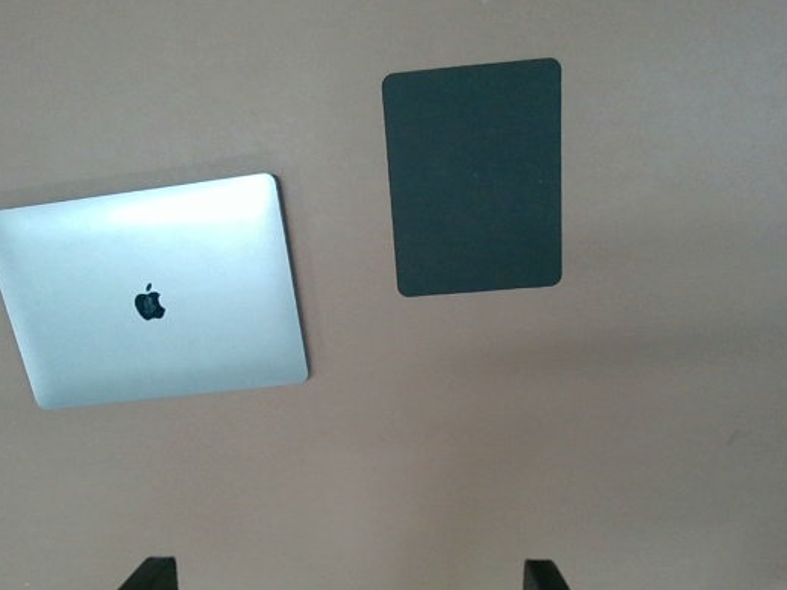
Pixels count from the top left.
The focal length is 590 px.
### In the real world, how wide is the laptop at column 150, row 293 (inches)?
8.3 inches

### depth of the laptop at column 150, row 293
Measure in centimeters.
60.1 centimeters

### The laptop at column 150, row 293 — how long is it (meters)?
0.305 meters

